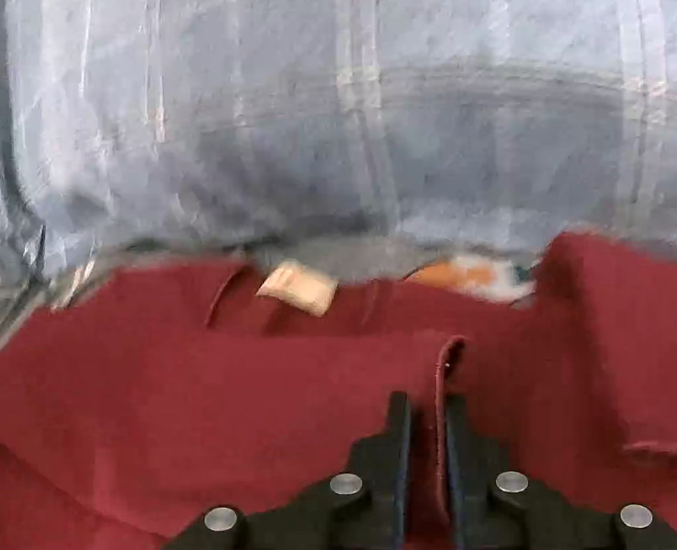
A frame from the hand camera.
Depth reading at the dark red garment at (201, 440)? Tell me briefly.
Somewhere near 0.133 m.
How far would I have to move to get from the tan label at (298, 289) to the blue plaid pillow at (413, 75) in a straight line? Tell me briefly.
approx 0.126 m
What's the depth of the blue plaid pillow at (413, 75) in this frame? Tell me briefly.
Maybe 0.192 m.
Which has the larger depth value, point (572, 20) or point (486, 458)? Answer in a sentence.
The farther one is point (572, 20).
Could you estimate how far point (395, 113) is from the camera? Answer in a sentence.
It's 0.205 m away.
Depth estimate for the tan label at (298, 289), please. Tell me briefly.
Maybe 0.208 m.
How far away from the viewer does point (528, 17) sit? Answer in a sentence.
It's 0.159 m away.
